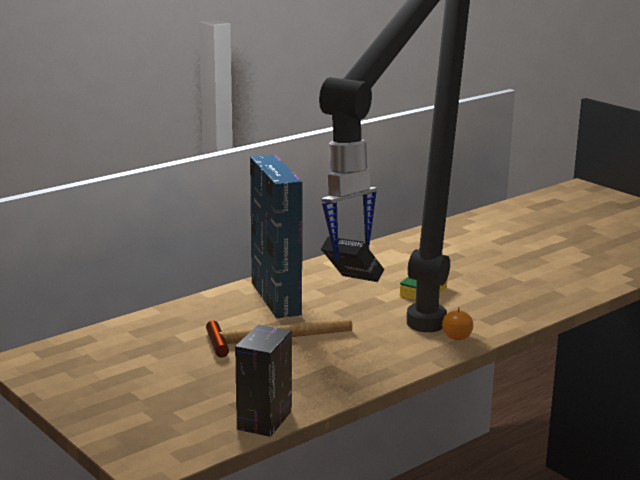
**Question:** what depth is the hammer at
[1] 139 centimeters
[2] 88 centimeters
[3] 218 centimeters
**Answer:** [3]

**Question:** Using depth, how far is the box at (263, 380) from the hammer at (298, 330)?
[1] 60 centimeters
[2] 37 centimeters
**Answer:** [2]

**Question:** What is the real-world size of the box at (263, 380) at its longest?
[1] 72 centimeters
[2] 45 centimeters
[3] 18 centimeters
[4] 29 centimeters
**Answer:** [3]

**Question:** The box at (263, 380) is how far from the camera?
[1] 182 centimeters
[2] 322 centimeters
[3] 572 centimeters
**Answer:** [1]

